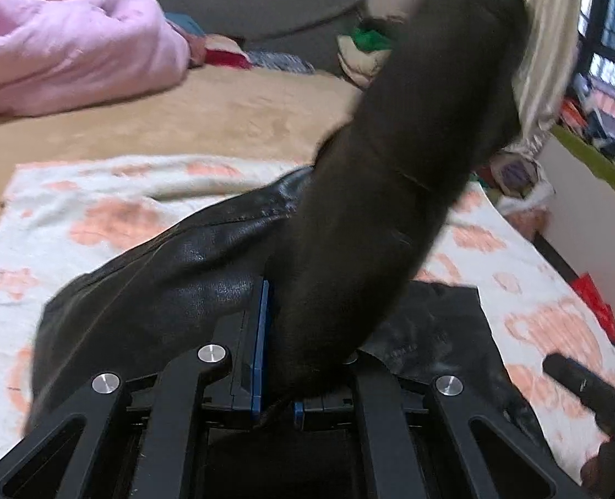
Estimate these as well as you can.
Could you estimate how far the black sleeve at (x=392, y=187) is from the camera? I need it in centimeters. Depth: 7.0 centimeters.
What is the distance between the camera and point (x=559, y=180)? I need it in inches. It's about 60.6 inches away.
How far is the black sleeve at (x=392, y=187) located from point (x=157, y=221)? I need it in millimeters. It comes to 428 millimeters.
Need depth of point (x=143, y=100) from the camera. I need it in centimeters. 83.8 centimeters or so.
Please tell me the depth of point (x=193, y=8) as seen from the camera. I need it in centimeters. I'd say 144.4 centimeters.
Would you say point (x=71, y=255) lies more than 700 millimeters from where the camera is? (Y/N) N.
